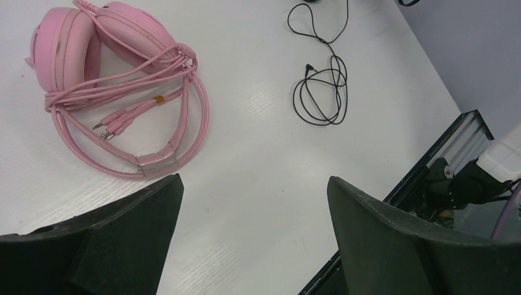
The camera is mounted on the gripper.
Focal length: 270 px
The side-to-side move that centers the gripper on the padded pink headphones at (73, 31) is 19.3 cm to the left.
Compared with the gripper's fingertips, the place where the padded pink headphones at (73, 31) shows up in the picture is higher.
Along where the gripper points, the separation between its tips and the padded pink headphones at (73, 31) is 18.2 cm.
